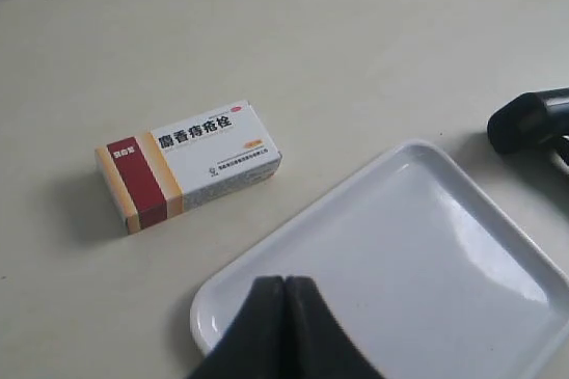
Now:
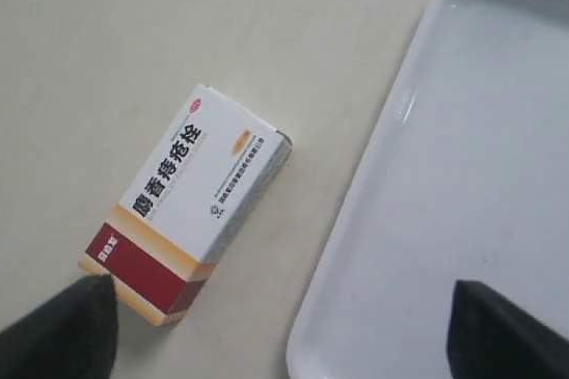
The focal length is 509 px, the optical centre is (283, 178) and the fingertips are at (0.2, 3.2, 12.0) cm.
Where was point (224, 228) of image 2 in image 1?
[211, 186]
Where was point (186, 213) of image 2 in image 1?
[191, 162]
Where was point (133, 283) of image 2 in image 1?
[127, 181]
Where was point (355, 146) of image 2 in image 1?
[311, 197]
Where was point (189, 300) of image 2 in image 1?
[150, 222]
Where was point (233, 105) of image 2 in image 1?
[259, 124]
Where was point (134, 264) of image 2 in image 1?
[136, 170]
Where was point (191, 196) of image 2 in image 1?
[201, 154]
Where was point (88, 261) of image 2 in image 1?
[104, 151]
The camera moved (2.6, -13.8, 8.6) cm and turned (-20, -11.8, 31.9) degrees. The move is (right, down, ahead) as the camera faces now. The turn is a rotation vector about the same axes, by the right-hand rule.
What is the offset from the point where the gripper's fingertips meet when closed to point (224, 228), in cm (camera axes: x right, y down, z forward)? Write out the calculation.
Same point in image 1: (211, 186)
Lens distortion: small
Without the rotation = (211, 186) rotated by (20, 11.8, -31.9) degrees = (277, 21)
Parallax in y = 21 − 228 = -207 px
Pixels from centre = 21 − 178 = -157 px
Depth = (focal length × move down − pixels from centre × move ahead) ÷ parallax = (509 × (-13.8) − (-157) × 8.6) ÷ (-207) = (-7024.2 − (-1350.2)) ÷ (-207) = -5674 ÷ (-207) = 27.4 cm
Right of the camera = (x − centre x) × depth ÷ focal length = (224 − 283) × 27.4 ÷ 509 = -3.2 cm
Down from the camera = (y − centre y) × depth ÷ focal length = (228 − 178) × 27.4 ÷ 509 = 2.7 cm
Offset = (right, down, depth) − fingertips = (-3.2, 2.7, 27.4) − (0.2, 3.2, 12.0) = (-3.4, -0.5, 15.4) cm
Between the fingers? no
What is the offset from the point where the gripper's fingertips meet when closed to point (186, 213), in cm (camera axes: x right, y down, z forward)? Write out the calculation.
Same point in image 1: (191, 162)
Lens distortion: small
Without the rotation = (191, 162) rotated by (20, 11.8, -31.9) degrees = (246, 11)
Parallax in y = 11 − 213 = -202 px
Pixels from centre = 11 − 178 = -167 px
Depth = (focal length × move down − pixels from centre × move ahead) ÷ parallax = (509 × (-13.8) − (-167) × 8.6) ÷ (-202) = (-7024.2 − (-1436.2)) ÷ (-202) = -5588 ÷ (-202) = 27.7 cm
Right of the camera = (x − centre x) × depth ÷ focal length = (186 − 283) × 27.7 ÷ 509 = -5.3 cm
Down from the camera = (y − centre y) × depth ÷ focal length = (213 − 178) × 27.7 ÷ 509 = 1.9 cm
Offset = (right, down, depth) − fingertips = (-5.3, 1.9, 27.7) − (0.2, 3.2, 12.0) = (-5.5, -1.3, 15.7) cm
Between the fingers? no
